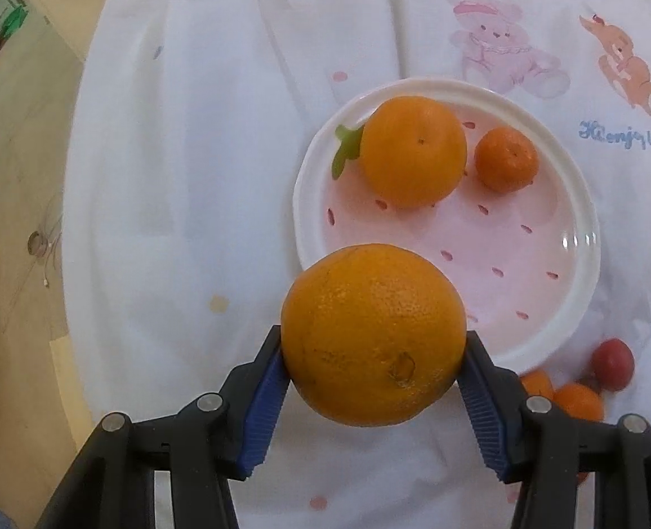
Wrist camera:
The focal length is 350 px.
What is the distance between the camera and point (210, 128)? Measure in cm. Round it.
~20 cm

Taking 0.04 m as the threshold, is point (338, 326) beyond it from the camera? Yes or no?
Yes

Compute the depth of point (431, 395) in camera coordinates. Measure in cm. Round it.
~9 cm

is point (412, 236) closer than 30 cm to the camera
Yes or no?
Yes

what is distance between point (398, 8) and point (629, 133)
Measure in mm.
~239 mm

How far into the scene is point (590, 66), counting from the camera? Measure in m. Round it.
~0.22 m

